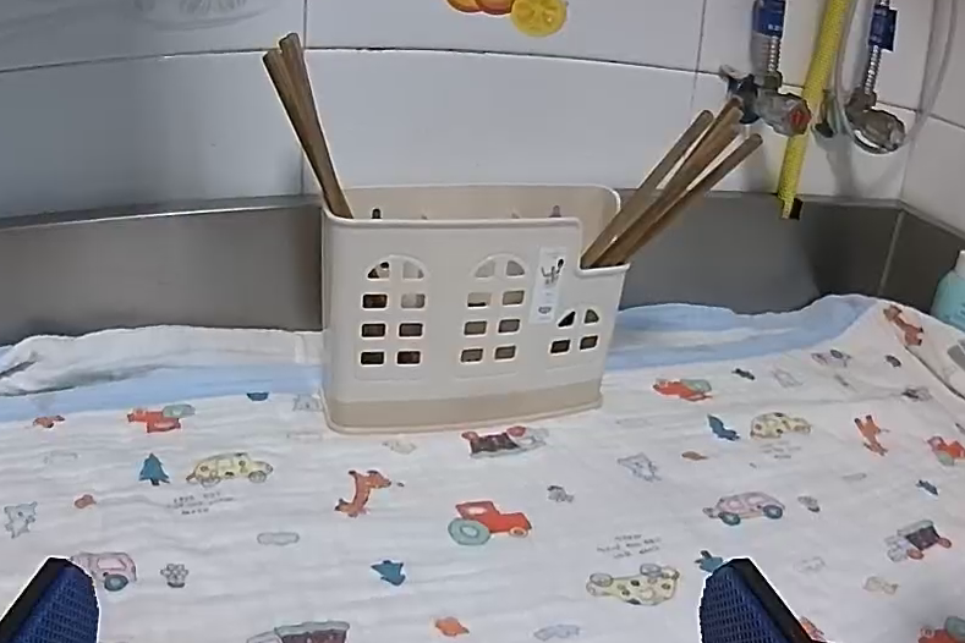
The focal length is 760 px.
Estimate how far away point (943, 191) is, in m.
0.639
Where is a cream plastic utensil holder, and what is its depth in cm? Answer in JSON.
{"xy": [461, 304], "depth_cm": 44.5}
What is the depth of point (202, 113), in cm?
49.7
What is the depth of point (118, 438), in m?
0.453
